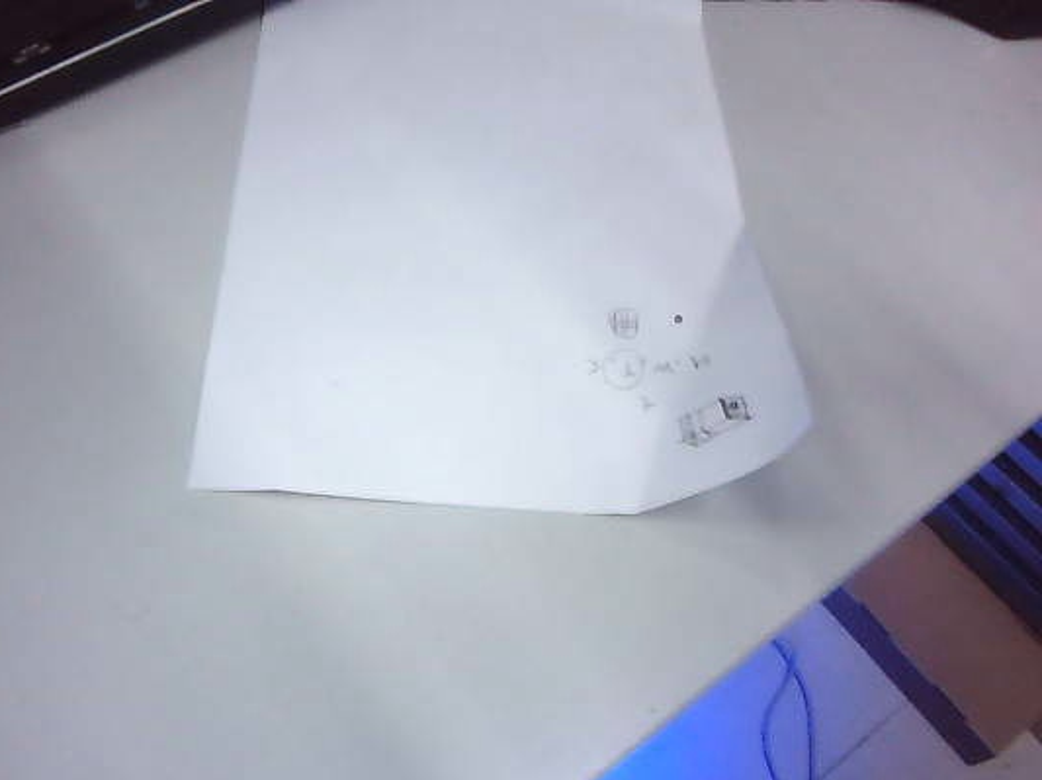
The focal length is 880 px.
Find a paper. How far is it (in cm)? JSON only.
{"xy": [497, 298], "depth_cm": 33.0}
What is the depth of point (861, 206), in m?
0.377
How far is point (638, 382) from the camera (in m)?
0.318
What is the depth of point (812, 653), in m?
1.176
